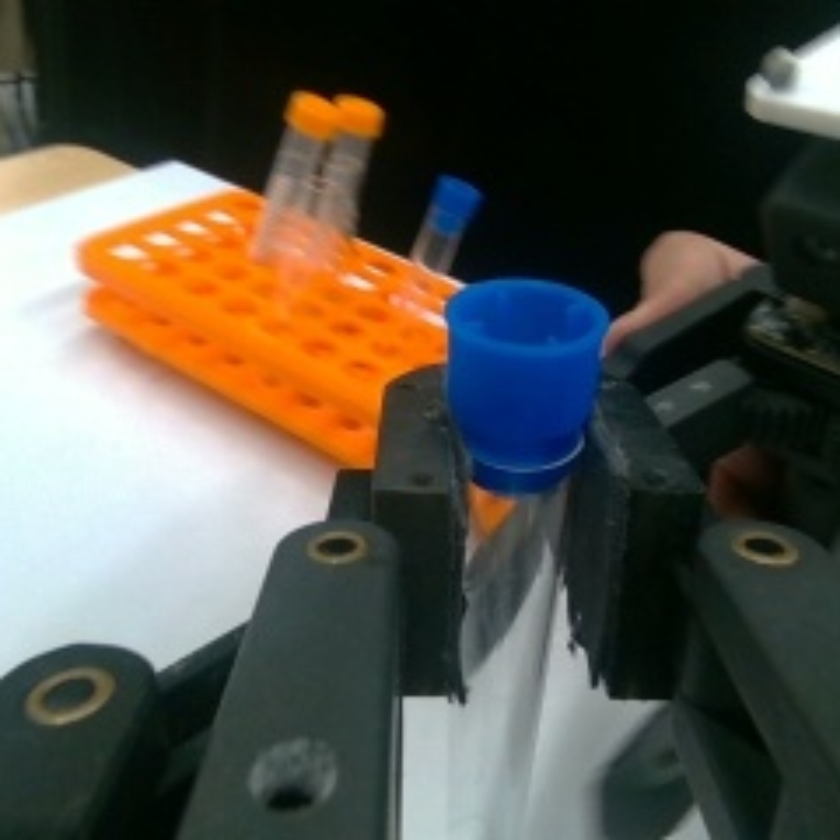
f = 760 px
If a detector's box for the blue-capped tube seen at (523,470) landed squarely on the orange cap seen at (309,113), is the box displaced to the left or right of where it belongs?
left
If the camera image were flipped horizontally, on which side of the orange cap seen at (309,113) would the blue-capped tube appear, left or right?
left
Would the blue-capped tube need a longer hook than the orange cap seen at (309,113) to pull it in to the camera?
no
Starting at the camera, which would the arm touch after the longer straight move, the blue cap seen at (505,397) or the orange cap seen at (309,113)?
the orange cap
